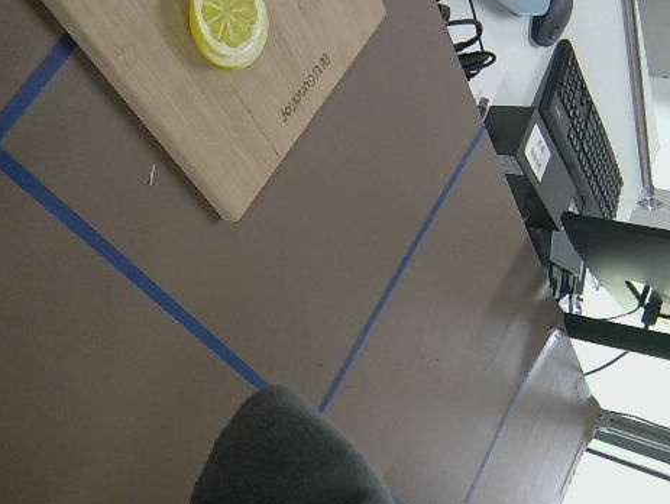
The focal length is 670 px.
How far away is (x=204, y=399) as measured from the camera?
522mm

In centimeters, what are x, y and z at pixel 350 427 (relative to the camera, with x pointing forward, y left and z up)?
(68.5, -1.6, -18.0)

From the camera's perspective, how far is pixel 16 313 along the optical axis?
39.4cm

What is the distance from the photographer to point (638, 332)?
41.52 inches

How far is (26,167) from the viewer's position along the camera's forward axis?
385 millimetres

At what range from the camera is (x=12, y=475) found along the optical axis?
407mm

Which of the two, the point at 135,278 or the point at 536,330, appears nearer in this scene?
the point at 135,278

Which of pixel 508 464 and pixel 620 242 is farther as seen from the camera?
pixel 508 464

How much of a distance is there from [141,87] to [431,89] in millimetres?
353

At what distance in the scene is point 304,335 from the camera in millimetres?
603

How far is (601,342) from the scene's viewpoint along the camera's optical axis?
108.7cm

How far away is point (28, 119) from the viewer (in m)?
0.382

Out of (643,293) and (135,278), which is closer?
(135,278)

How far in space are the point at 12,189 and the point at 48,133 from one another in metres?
0.039

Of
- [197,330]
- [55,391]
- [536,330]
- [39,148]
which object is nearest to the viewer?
[39,148]

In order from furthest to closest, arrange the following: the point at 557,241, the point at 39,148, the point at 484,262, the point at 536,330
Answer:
the point at 557,241 → the point at 536,330 → the point at 484,262 → the point at 39,148

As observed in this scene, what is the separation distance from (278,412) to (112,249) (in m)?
0.270

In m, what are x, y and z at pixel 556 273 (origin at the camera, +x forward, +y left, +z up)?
(1.171, -0.377, -0.037)

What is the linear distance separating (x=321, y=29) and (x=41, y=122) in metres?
0.238

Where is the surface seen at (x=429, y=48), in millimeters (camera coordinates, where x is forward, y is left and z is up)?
(673, -91, 198)

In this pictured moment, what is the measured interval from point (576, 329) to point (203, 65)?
85.2 cm

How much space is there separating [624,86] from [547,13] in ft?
1.446

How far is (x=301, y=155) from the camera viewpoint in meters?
0.561
